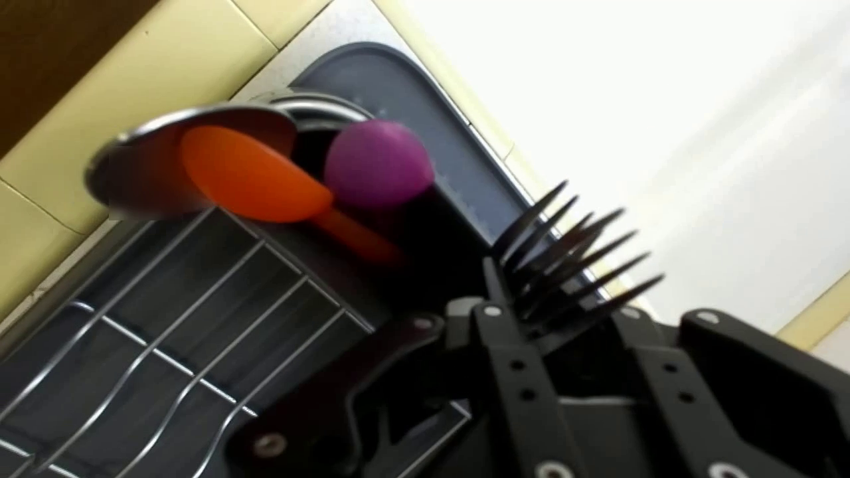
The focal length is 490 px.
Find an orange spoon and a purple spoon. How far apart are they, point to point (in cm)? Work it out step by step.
Orange spoon: pixel (246, 176), depth ≈ 12.7 cm
Purple spoon: pixel (379, 171), depth ≈ 14.0 cm
Offset in the image plane ≈ 3.3 cm
Depth offset = 14.0 - 12.7 = 1.3 cm
Straight-line distance = √(offset in the image plane² + depth offset²) = √(3.3² + 1.3²) = 3.5 cm
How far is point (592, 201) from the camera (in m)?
0.559
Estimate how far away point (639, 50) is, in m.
0.518
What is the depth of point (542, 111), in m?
0.512
